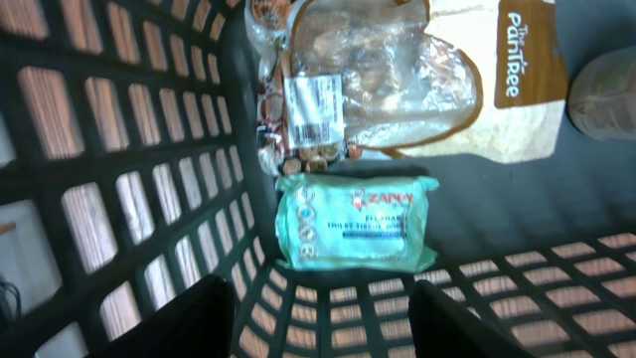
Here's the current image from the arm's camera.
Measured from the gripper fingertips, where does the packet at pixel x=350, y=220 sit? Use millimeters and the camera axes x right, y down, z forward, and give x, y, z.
24, -4, 145

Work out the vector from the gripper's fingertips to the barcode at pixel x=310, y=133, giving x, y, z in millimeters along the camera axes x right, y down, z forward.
-5, -67, 140

